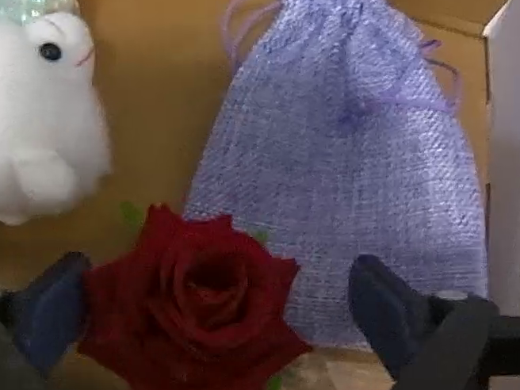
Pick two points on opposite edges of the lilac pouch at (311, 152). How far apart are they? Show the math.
Physical span ≈ 9.1 cm
Opposite edges: (186, 208), (443, 95)
Apparent span = sqrt((443 - 186)^2 + (208 - 95)^2) = 281 px
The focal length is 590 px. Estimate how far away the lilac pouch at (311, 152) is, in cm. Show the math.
Depth = focal length * physical span / apparent span = 590 * 9.1 / 281 = 19.1 cm
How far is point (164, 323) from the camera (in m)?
0.119
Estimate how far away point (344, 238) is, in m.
0.172
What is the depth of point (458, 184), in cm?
17.3
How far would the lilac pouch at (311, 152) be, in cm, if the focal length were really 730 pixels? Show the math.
Depth = focal length * physical span / apparent span = 730 * 9.1 / 281 = 23.6 cm
